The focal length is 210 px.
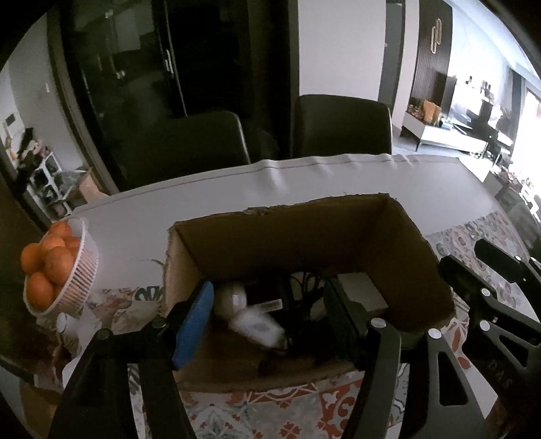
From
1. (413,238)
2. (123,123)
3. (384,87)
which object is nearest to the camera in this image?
(413,238)

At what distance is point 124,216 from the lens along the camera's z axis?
41.6 cm

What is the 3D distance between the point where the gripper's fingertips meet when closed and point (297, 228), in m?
0.096

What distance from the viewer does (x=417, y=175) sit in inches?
18.19

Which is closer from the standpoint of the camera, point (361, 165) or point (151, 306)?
point (151, 306)

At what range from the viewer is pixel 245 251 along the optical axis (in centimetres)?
23.1

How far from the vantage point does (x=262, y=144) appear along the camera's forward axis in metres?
1.521

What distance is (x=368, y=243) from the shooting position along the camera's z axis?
0.257 m

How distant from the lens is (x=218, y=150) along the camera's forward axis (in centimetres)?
51.1

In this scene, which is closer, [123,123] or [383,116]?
[383,116]

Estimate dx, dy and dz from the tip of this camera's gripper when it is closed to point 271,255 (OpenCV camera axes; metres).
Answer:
(0.004, -0.004, 0.115)

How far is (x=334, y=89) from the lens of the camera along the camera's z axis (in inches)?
41.85

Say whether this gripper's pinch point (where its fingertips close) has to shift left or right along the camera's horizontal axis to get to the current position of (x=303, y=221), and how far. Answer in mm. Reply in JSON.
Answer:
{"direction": "right", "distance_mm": 36}

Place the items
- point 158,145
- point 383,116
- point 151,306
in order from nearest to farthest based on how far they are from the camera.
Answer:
point 151,306 < point 158,145 < point 383,116

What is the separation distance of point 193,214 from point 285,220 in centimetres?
26.5

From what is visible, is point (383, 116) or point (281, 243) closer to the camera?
point (281, 243)

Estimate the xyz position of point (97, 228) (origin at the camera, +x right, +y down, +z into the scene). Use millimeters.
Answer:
(-433, -2, 398)

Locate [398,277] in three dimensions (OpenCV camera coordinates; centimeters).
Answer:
(15.0, 5.5, 20.1)

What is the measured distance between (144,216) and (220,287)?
27.7 cm

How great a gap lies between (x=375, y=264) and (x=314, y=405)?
206 millimetres

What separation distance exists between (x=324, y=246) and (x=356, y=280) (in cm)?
7.4

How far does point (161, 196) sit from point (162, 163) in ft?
0.400

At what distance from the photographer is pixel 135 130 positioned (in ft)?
3.728

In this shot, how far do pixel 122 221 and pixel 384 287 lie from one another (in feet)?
1.754

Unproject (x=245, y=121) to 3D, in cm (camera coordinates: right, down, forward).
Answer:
(-16.0, -77.5, 134.5)

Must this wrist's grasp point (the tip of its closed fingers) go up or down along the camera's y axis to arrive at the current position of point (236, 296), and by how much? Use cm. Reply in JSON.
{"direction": "down", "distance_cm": 5.0}

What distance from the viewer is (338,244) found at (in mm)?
254
